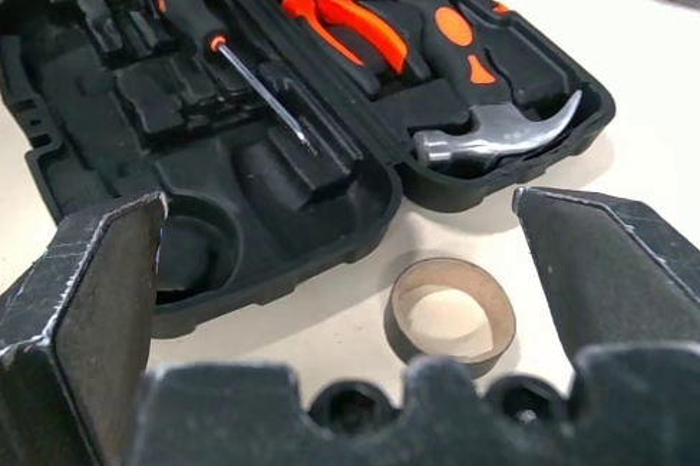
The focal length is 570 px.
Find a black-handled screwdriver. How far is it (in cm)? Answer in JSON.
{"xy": [181, 2], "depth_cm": 32.2}
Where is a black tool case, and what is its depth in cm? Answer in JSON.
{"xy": [124, 112], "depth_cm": 29.6}
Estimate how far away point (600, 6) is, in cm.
43.9
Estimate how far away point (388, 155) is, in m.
0.269
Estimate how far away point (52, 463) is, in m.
0.061
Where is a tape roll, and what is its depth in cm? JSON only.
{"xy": [442, 287], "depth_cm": 24.7}
